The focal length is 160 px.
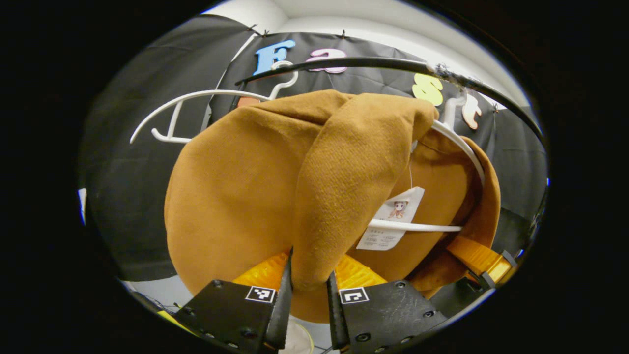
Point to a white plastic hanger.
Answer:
[458, 141]

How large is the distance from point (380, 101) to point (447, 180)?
0.339 ft

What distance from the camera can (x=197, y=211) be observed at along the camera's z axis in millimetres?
90

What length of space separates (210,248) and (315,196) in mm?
103

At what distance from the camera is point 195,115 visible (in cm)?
60.3

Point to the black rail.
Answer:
(373, 63)

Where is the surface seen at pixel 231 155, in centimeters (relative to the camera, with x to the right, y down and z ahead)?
(-5.5, -1.9, 9.2)

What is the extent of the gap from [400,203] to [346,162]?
0.264 feet

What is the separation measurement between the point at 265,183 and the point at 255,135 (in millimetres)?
35

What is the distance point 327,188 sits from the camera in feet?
0.20

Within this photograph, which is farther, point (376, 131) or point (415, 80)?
point (415, 80)

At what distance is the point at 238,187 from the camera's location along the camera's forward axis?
0.10 metres

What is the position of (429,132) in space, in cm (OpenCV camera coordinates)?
(8.9, -4.2, 9.2)

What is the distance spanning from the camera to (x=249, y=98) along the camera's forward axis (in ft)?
2.04

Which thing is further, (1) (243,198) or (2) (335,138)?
(1) (243,198)

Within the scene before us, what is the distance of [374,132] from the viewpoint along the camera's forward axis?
6.1cm

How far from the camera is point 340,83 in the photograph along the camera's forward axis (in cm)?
55.9

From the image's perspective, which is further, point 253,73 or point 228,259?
point 253,73

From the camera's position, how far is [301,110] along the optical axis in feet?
0.26
